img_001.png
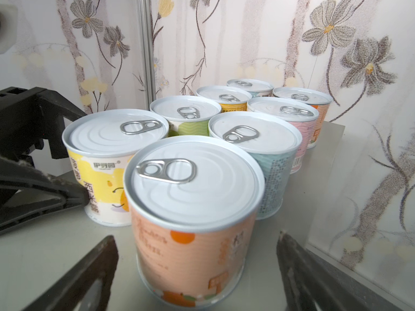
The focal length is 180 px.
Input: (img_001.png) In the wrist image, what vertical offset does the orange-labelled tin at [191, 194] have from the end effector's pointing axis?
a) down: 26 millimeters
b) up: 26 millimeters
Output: b
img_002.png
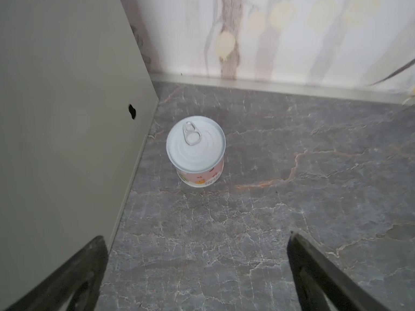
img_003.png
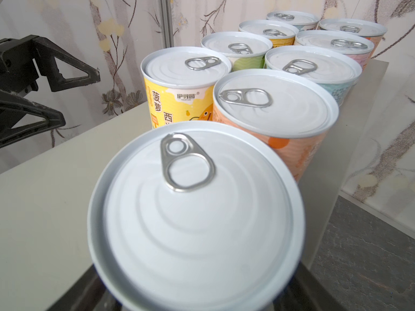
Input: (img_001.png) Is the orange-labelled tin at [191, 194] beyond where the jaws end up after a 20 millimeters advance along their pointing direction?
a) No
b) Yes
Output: a
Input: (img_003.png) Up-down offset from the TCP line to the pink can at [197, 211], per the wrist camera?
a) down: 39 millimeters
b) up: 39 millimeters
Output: b
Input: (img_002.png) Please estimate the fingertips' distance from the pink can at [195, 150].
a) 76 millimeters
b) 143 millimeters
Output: b
